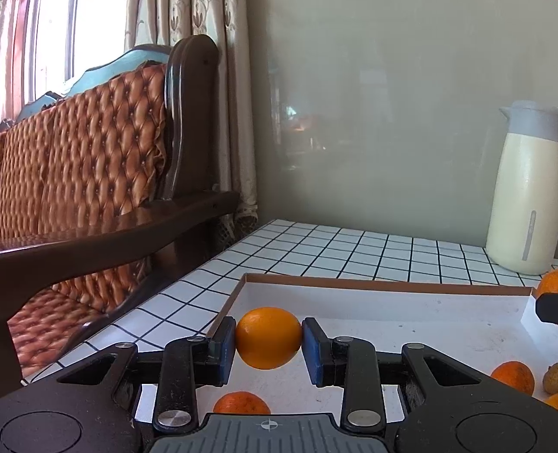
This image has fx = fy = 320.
**Which one is closer to the lens, the spot at pixel (32, 64) or the spot at pixel (49, 126), in this image?**
The spot at pixel (49, 126)

**Which one is closer to the lens, the spot at pixel (230, 98) or the spot at pixel (163, 388), in this image?**
The spot at pixel (163, 388)

**Which one is closer to the lens, the spot at pixel (86, 274) or the spot at pixel (340, 167), in this image?**
The spot at pixel (86, 274)

